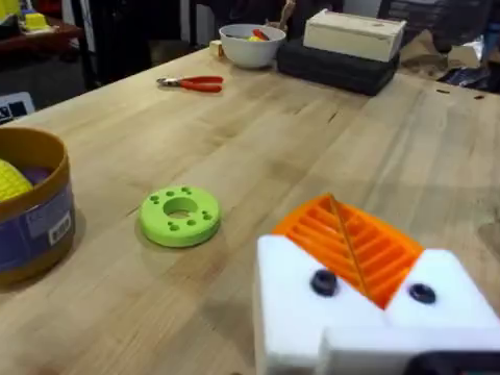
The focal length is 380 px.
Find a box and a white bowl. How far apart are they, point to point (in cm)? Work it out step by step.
Box: pixel (352, 36), depth ≈ 77.4 cm
White bowl: pixel (252, 45), depth ≈ 80.5 cm
Offset across the image ≈ 20.3 cm
Depth offset = 80.5 - 77.4 = 3.1 cm
Total distance = √(offset across the image² + depth offset²) = √(20.3² + 3.1²) = 20.5 cm
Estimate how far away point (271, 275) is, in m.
0.115
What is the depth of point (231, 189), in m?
0.487
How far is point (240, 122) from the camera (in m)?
0.647
